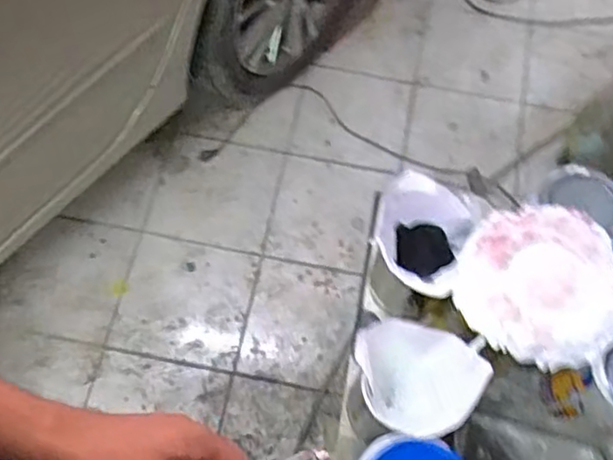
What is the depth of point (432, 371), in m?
0.61
